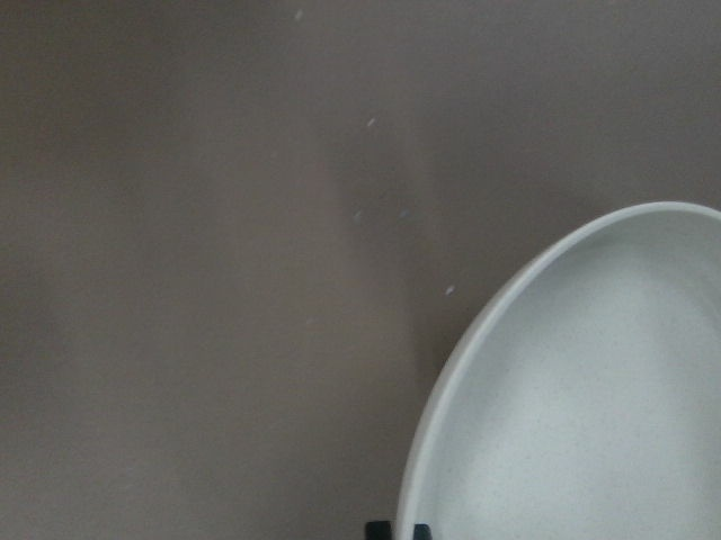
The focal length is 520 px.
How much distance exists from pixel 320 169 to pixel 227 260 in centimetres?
4.8

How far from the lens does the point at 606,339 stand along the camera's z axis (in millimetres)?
198

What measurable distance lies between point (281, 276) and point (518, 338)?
9.0 centimetres

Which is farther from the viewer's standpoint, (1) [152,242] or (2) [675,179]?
(2) [675,179]

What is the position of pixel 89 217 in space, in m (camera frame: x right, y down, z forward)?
(-0.095, -0.019, 0.183)

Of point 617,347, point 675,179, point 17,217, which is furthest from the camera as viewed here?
point 675,179

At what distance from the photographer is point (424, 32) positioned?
0.200 metres

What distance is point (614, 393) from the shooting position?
19.7 cm

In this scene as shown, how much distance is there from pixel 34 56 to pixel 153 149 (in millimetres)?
48

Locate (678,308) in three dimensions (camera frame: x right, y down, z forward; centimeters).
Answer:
(12.6, 1.4, 20.8)

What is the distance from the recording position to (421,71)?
20.1 cm

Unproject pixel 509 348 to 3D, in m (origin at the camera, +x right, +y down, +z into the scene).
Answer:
(0.053, 0.027, 0.188)

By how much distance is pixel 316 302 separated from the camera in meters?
0.199

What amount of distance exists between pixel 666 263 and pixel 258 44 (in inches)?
7.00

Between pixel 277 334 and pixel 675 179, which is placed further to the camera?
pixel 675 179

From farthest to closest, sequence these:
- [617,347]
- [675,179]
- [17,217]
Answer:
1. [675,179]
2. [617,347]
3. [17,217]

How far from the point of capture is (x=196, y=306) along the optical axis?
7.53 inches

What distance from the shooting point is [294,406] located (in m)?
0.199

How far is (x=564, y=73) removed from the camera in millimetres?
212

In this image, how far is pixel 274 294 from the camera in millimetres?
196

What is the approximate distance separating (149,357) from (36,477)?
0.188 feet

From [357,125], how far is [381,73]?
22 mm

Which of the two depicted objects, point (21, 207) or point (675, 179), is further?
point (675, 179)
